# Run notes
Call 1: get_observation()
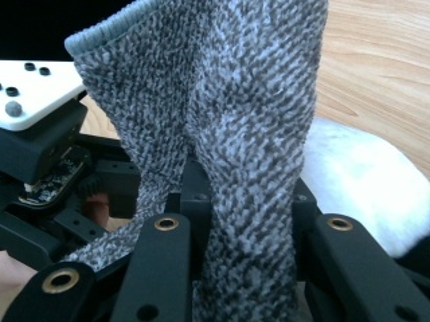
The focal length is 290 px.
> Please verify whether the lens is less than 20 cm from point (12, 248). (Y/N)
Y.
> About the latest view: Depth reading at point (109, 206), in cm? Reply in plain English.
19.1 cm or so.
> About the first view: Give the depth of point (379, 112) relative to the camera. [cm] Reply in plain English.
About 24.2 cm from the camera.
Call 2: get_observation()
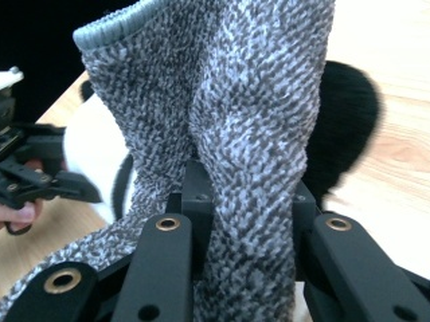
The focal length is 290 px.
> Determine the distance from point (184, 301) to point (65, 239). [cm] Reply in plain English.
Roughly 33.1 cm in a straight line.
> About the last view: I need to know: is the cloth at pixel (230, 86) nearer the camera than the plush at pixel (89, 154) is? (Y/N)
Y.
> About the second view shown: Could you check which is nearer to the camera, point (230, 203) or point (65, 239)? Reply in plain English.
Going with point (230, 203).
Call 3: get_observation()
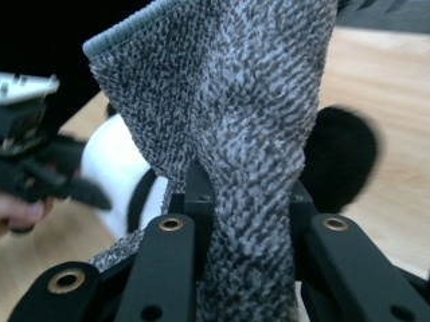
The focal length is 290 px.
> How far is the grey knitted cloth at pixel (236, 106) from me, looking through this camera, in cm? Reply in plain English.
7.7 cm, roughly.
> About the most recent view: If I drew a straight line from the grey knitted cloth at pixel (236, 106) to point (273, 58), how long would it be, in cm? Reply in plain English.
Around 1.5 cm.
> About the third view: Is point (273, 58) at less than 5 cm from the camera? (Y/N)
N.
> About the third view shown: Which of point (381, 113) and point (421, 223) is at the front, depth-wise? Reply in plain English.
It's point (421, 223).
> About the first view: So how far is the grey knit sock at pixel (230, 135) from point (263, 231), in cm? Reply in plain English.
About 2.6 cm.
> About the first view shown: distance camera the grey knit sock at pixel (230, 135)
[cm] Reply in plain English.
Estimated at 7.6 cm.
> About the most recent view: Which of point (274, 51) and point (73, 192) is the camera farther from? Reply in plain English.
Farther: point (73, 192)
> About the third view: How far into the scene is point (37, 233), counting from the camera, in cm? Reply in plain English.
I'd estimate 38.4 cm.
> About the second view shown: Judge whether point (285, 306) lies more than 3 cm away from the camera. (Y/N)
Y.
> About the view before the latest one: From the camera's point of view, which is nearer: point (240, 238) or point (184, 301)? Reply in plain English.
Closer: point (184, 301)
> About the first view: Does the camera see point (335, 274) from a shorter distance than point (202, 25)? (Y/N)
Y.
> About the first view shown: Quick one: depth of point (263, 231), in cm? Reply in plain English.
I'd say 7.0 cm.
